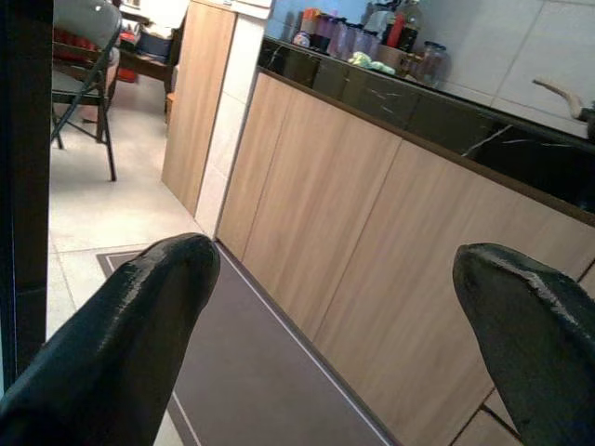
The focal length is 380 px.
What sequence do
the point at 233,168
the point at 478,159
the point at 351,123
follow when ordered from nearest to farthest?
the point at 478,159, the point at 351,123, the point at 233,168

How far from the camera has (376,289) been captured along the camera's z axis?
1.049 metres

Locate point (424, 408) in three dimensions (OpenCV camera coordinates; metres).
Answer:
(0.320, 0.481, 0.949)

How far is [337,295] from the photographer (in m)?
1.156

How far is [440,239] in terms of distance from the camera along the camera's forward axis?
3.006ft

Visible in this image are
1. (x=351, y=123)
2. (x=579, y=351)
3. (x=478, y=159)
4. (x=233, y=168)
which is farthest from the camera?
(x=233, y=168)

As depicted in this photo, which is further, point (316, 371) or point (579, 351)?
point (316, 371)

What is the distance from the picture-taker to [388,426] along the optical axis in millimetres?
1033

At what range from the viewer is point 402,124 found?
970mm

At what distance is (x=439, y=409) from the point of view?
92.0cm

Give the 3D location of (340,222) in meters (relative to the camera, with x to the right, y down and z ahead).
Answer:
(0.128, 0.011, 1.130)

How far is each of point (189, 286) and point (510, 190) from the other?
0.886m

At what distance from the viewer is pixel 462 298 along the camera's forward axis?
0.099 m

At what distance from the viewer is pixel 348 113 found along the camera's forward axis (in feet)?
3.574

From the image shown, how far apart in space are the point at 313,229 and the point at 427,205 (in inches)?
15.48

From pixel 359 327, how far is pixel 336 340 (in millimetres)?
110

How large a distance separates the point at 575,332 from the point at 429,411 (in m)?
1.030

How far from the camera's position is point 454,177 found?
88.9cm

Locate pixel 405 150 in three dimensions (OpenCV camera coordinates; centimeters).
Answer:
(27.8, -17.5, 96.8)

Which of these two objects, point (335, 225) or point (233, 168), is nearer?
point (335, 225)

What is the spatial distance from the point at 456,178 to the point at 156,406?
3.008 feet

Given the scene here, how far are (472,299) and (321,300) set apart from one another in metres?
1.135
